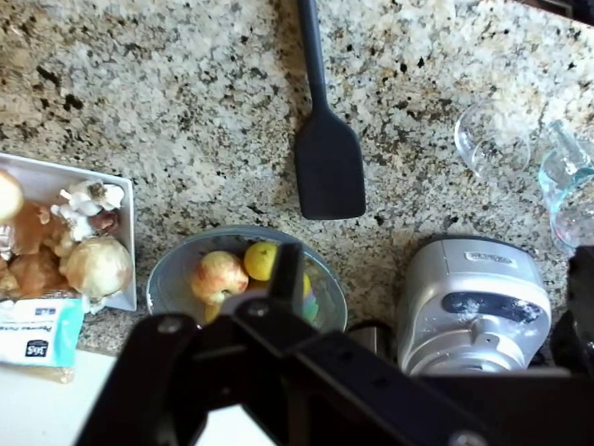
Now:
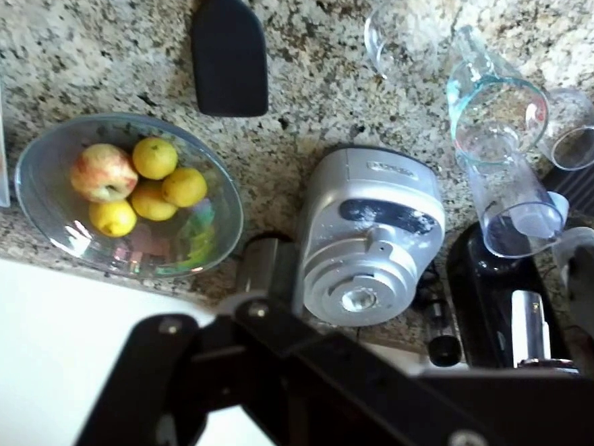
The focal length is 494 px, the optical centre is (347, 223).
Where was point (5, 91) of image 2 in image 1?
[136, 211]
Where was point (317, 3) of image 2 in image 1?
[407, 113]
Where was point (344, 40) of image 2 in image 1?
[435, 142]
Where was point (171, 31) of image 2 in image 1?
[277, 149]
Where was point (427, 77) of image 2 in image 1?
[518, 167]
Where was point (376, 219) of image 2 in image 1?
[479, 310]
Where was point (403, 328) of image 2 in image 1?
hidden
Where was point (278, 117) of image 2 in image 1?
[373, 214]
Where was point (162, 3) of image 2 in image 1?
[269, 127]
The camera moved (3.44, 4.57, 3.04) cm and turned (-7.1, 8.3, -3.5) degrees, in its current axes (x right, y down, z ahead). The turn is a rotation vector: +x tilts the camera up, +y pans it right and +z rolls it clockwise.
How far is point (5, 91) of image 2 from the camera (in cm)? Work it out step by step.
Match in image 1: (136, 211)
Lens distortion: small
With the camera's turn undone = (136, 211) rotated by (7.1, -8.3, 3.5) degrees = (45, 129)
Parallax in x = 45 - 5 = 40 px
Pixels from centre = 45 - 347 = -302 px
Depth = (focal length × move right - pixels from centre × move ahead) / parallax = (494 × 3.44 - (-302) × 3.04) / 40 = (1699.36 - (-918.08)) / 40 = 2617.44 / 40 = 65.4 cm
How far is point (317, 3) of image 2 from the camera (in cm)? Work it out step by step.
Match in image 1: (407, 113)
Lens distortion: small
With the camera's turn undone = (407, 113) rotated by (7.1, -8.3, 3.5) degrees = (345, 50)
Parallax in y = 50 - 3 = 47 px
Pixels from centre = 50 - 223 = -173 px
Depth = (focal length × move down - pixels from centre × move ahead) / parallax = (494 × 4.57 - (-173) × 3.04) / 47 = (2257.58 - (-525.92)) / 47 = 2783.5 / 47 = 59.2 cm
